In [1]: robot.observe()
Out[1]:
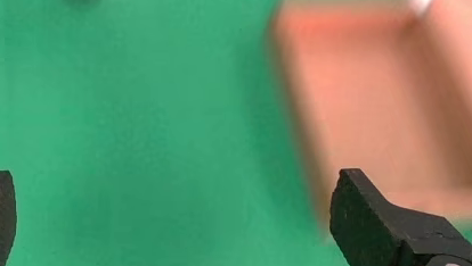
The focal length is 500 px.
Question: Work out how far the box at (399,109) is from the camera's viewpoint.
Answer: about 561mm

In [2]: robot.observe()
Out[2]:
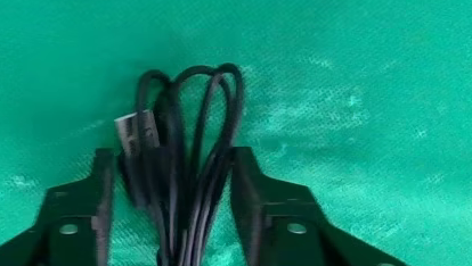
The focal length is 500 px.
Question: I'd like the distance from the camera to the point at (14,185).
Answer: about 160mm

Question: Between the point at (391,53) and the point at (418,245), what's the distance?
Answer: about 77mm

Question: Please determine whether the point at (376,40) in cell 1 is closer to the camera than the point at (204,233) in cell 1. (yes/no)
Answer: no

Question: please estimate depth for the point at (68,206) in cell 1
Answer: about 425mm

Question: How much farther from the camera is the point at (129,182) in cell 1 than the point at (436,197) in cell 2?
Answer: 242mm

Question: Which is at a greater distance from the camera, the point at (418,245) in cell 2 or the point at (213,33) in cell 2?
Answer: the point at (418,245) in cell 2

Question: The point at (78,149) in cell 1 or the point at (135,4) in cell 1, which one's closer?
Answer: the point at (78,149) in cell 1

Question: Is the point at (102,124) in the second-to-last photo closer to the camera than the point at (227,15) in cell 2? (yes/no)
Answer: no

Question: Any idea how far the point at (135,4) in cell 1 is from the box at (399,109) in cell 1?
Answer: about 301mm

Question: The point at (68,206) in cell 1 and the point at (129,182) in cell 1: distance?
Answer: about 60mm

